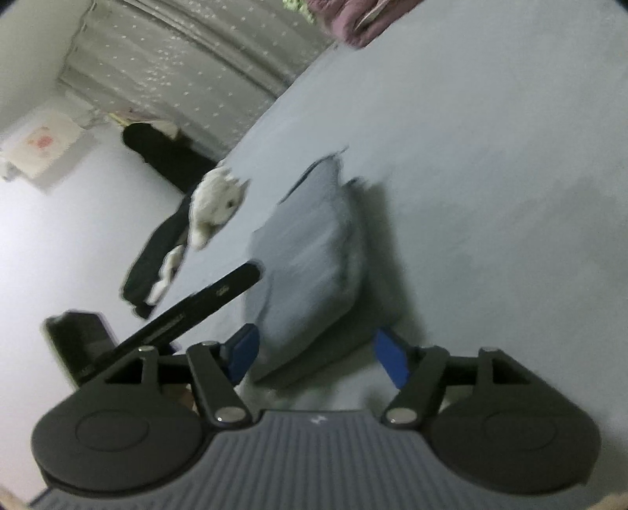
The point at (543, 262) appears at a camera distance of 13 centimeters.
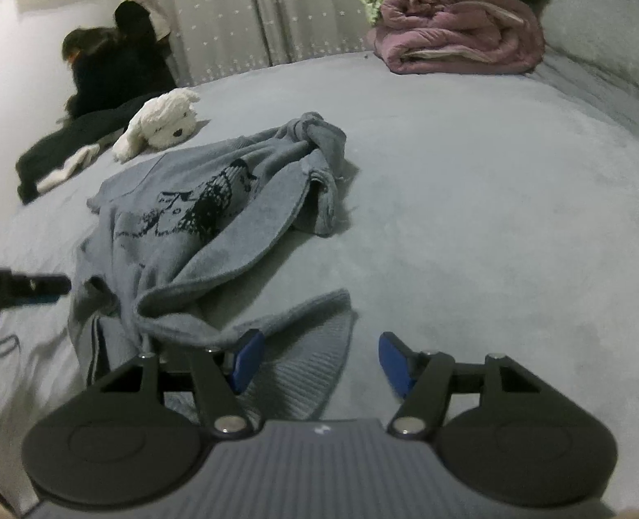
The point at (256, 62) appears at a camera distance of 190 centimeters.
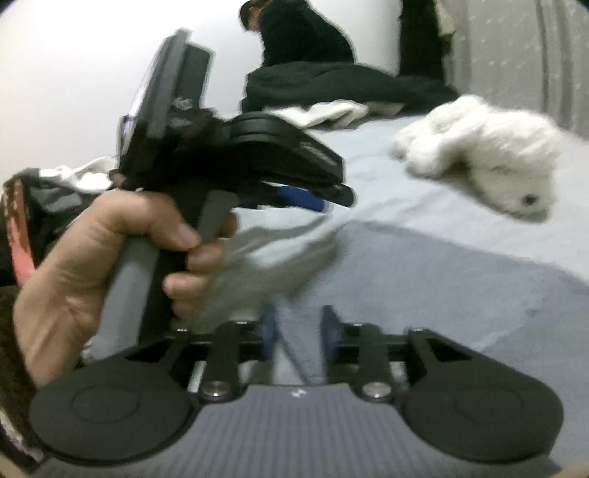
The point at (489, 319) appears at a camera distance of 14 centimeters.
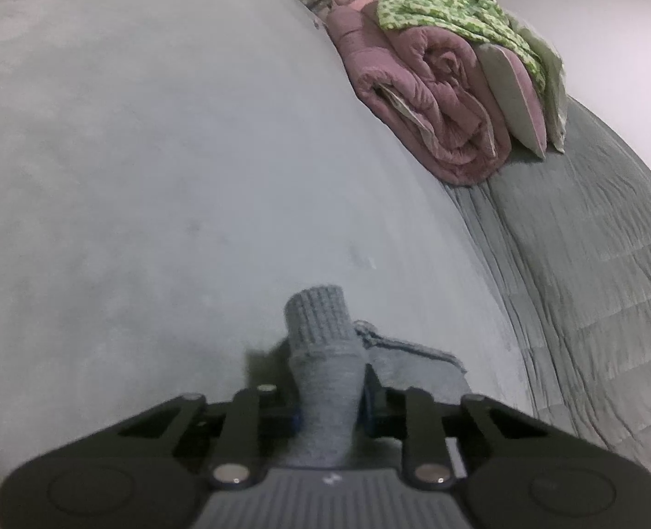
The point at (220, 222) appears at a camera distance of 16 centimeters.
